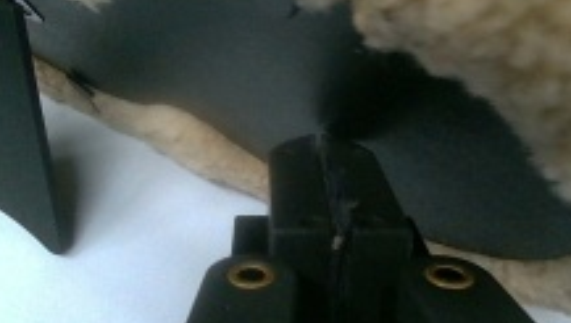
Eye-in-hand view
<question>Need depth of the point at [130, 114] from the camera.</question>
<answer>Approx. 169mm</answer>
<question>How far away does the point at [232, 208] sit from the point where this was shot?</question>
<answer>Approx. 164mm</answer>
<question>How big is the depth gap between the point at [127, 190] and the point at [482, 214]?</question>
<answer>Approx. 70mm</answer>
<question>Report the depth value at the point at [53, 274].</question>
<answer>Approx. 154mm</answer>
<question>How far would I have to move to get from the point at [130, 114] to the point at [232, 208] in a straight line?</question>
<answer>Approx. 42mm</answer>
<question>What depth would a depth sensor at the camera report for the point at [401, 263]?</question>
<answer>Approx. 76mm</answer>
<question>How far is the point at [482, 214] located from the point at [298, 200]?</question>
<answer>Approx. 35mm</answer>
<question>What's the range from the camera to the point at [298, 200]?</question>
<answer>Approx. 83mm</answer>
